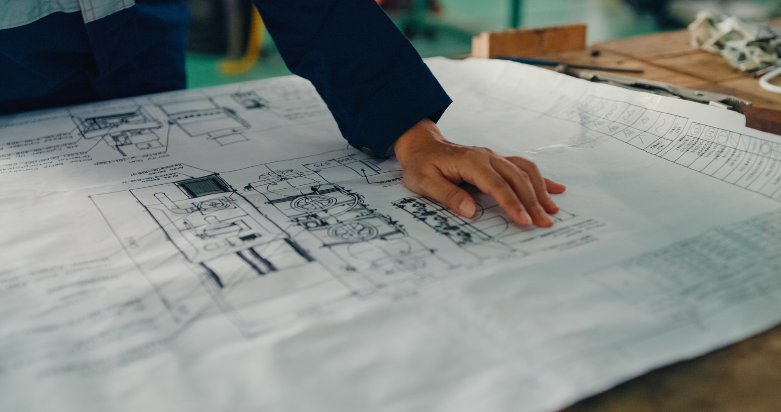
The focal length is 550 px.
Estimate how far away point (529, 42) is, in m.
1.017
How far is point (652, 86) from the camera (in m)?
0.734
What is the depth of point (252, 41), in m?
2.529
